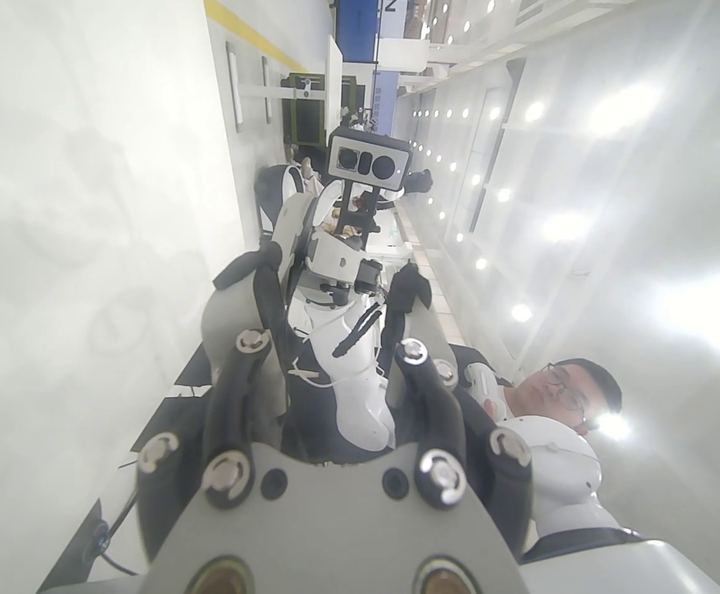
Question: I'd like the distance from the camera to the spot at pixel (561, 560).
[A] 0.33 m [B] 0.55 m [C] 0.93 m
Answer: A

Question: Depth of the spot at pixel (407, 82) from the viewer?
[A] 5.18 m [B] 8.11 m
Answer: A

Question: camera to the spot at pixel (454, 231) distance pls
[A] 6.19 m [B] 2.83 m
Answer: A

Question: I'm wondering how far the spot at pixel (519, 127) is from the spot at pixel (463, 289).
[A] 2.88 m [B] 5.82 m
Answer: A

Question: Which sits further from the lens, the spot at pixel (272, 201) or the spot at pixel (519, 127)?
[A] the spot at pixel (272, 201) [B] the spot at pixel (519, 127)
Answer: B

